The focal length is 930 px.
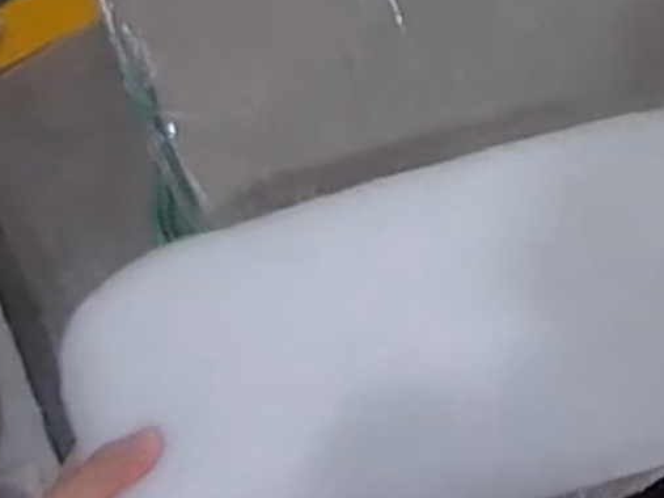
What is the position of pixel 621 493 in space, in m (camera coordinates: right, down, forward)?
(0.218, 0.184, 0.667)

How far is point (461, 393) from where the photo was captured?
540mm

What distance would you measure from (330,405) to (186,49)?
0.404 meters

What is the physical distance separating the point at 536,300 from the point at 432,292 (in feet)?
0.200

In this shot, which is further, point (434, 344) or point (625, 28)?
point (625, 28)

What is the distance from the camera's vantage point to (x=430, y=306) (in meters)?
0.543

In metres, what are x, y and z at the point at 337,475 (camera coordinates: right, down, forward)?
(0.003, 0.133, 0.537)

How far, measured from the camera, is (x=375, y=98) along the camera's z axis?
0.768 metres

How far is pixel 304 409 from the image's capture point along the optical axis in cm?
53.9

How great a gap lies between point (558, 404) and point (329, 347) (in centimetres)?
13.9

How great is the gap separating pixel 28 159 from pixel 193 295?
1.310 m

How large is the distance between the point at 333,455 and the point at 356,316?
0.082 metres

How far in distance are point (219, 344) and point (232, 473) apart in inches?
2.96

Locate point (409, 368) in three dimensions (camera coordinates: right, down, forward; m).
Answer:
(0.046, 0.071, 0.543)

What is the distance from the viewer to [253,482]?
0.536m

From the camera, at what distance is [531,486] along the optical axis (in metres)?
0.530

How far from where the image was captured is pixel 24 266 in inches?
69.21

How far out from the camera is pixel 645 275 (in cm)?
52.0

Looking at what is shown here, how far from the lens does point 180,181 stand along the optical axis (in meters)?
0.830

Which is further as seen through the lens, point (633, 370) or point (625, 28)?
point (625, 28)
